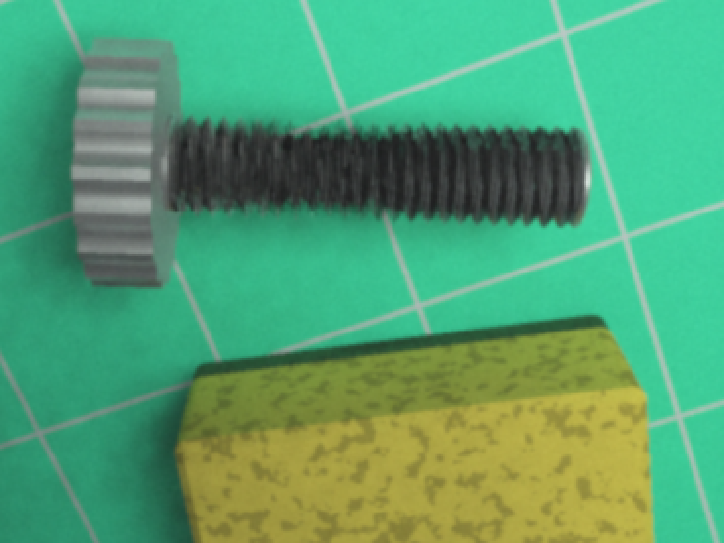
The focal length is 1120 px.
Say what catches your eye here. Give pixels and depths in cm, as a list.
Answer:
- bolt (237,168): 20.8 cm
- sponge (422,498): 23.0 cm

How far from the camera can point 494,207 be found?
0.700 feet

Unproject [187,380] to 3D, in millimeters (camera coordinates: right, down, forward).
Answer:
(-40, 25, 260)

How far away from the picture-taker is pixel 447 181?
21.2 cm

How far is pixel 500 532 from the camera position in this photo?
0.765 ft

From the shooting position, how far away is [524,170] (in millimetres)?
211

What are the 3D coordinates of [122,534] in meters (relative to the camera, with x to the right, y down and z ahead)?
(-0.059, 0.065, 0.276)

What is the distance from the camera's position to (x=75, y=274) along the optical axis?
0.819 feet

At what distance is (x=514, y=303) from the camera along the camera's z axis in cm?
25.5

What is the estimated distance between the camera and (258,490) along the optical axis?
228 mm

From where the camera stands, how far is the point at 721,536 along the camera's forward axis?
0.280 metres
